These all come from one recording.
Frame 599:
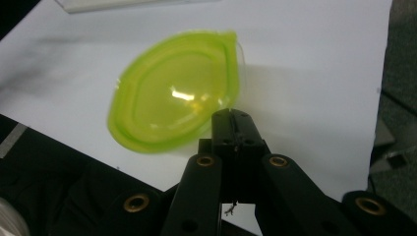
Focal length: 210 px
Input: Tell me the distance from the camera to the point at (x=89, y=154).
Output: 0.240 meters
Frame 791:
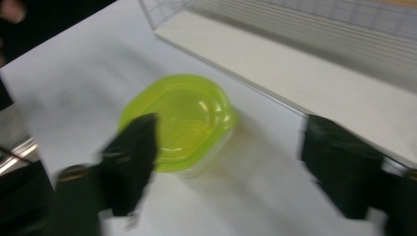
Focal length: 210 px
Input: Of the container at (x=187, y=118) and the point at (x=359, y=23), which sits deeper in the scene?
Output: The point at (x=359, y=23)
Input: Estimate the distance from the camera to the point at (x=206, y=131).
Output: 0.177 meters
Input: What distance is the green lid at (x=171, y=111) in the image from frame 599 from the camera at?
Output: 0.161 meters
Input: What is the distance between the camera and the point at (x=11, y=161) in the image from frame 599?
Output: 0.396 meters
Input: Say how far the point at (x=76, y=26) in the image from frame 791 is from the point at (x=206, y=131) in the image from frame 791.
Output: 0.474 meters
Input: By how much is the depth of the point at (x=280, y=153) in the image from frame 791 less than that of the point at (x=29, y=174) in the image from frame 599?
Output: 0.127 meters
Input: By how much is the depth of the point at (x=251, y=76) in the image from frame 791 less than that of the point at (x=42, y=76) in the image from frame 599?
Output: 0.112 meters
